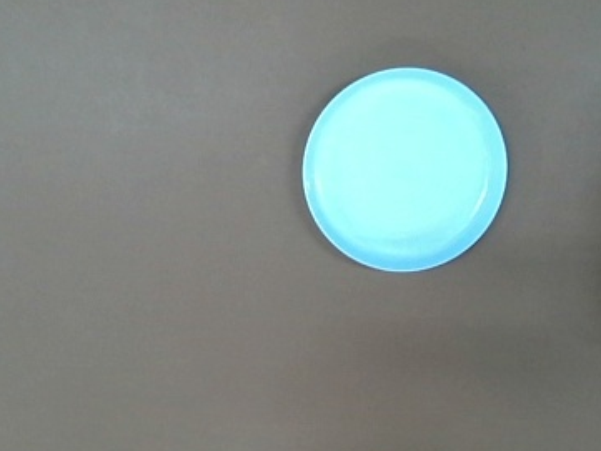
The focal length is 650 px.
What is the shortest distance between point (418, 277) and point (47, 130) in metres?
0.387

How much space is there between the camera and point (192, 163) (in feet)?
2.050

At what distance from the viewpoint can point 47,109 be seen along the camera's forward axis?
2.054 feet

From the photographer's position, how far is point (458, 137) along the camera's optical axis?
601 millimetres

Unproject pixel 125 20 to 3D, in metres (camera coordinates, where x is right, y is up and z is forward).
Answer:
(-0.164, 0.191, 0.614)

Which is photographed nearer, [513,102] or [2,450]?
[513,102]

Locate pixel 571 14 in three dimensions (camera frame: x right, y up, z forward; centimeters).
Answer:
(24.5, 19.0, 59.4)

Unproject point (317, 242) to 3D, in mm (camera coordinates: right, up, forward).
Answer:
(16, -17, 627)

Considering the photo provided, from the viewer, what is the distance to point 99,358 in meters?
0.650

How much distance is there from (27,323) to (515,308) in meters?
0.489

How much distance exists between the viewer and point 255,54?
61.1 centimetres

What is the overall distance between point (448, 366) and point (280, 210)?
0.743 feet

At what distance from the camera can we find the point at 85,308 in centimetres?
64.5

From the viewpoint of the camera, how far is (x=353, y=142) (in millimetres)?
609

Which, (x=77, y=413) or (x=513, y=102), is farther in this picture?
(x=77, y=413)

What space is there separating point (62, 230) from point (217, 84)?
211 millimetres

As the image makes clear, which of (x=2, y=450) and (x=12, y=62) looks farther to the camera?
(x=2, y=450)

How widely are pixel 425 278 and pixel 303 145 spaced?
173 mm

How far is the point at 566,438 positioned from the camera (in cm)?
63.4

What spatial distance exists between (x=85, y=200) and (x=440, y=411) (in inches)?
16.14

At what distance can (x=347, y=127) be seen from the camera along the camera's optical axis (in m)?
0.607
